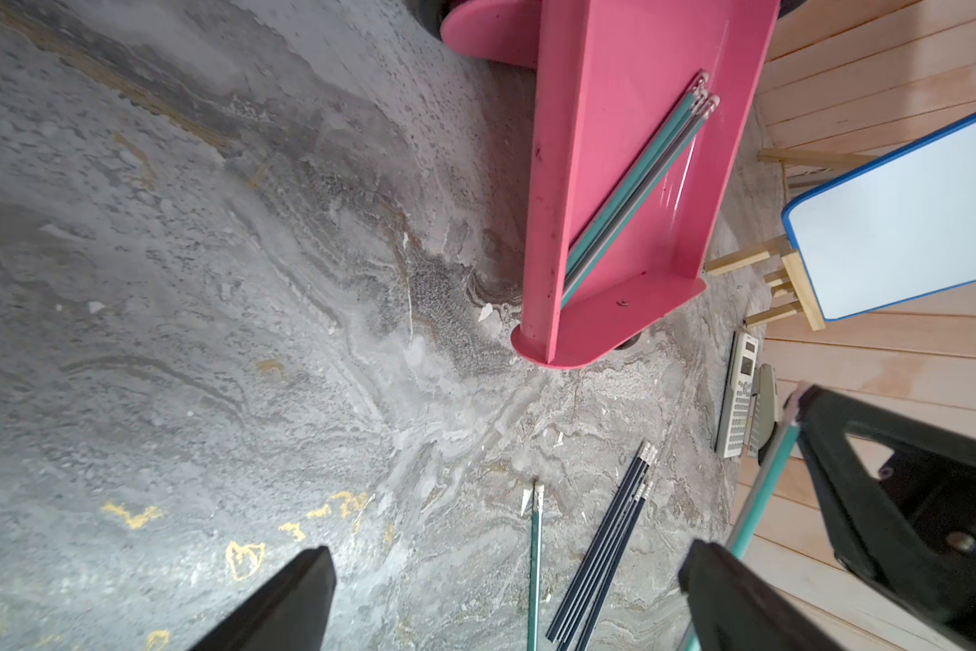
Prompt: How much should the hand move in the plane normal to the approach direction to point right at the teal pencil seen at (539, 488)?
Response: right 0.022 m and down 0.120 m

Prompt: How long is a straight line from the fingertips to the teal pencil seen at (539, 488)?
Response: roughly 0.182 m

